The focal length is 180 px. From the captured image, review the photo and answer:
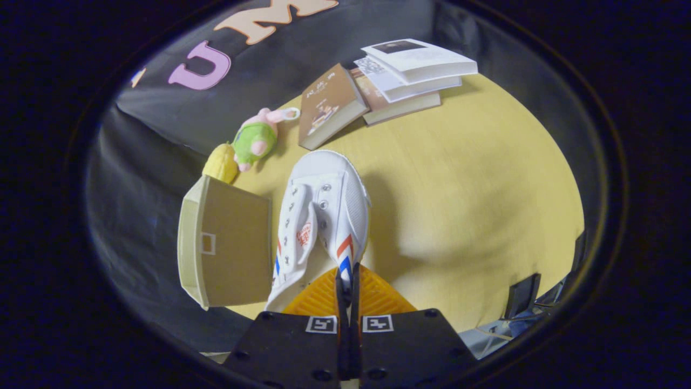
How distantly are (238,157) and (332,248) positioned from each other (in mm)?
434

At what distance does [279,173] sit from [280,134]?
0.530ft

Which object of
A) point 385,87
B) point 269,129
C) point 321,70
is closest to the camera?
point 385,87

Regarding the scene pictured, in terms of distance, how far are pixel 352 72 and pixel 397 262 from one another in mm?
553

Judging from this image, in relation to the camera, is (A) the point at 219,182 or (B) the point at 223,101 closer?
(A) the point at 219,182

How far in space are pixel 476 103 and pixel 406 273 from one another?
395 mm

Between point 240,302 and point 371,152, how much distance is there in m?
0.412

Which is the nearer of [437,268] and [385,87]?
[437,268]

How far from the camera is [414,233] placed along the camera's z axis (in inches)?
9.85

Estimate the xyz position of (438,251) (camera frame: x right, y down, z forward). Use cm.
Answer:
(12.9, 8.4, 22.8)

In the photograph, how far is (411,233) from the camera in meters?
0.252

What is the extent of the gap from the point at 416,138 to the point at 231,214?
0.377 meters

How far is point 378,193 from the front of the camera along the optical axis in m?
0.291

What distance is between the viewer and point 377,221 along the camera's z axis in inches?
11.02

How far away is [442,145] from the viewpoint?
0.257 meters

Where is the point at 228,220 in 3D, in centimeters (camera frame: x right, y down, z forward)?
(-22.5, 4.0, 27.2)

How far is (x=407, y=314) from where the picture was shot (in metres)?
0.065

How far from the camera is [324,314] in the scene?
0.077 m

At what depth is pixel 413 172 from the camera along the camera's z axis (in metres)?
0.272

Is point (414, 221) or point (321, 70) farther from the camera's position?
point (321, 70)

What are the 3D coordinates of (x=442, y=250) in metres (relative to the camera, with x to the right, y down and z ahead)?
(0.135, 0.083, 0.225)

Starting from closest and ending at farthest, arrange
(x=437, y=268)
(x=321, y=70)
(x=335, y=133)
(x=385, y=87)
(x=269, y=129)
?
(x=437, y=268) < (x=385, y=87) < (x=335, y=133) < (x=269, y=129) < (x=321, y=70)

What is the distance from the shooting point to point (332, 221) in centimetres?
14.1
